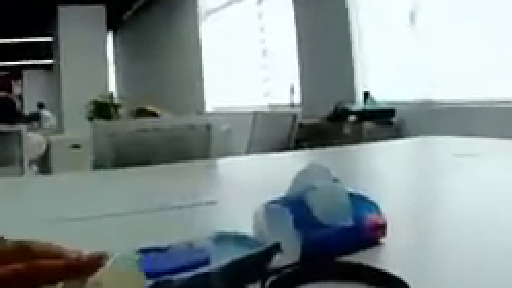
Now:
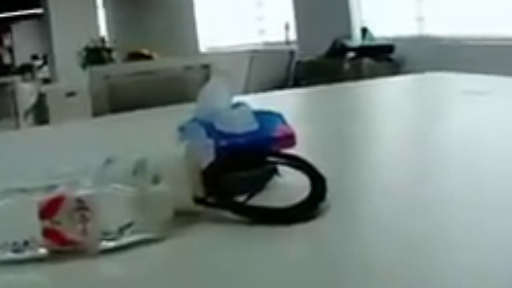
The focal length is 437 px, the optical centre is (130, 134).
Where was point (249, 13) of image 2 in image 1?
[256, 74]
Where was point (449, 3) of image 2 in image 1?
[451, 66]
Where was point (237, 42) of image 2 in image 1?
[243, 103]
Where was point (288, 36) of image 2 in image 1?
[293, 98]
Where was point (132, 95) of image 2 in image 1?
[137, 151]
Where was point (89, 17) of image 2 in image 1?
[99, 71]
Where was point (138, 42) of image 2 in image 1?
[145, 98]
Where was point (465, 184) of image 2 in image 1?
[440, 241]
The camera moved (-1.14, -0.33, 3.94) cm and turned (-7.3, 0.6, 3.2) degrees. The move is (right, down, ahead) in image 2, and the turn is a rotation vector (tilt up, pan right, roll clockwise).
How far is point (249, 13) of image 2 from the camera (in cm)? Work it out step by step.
Match in image 1: (256, 74)
Lens distortion: too large to triangulate
Depth by eye ≈ 402.3 cm
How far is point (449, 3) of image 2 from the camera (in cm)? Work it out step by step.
Match in image 1: (451, 66)
Lens distortion: too large to triangulate
Depth by eye ≈ 198.1 cm
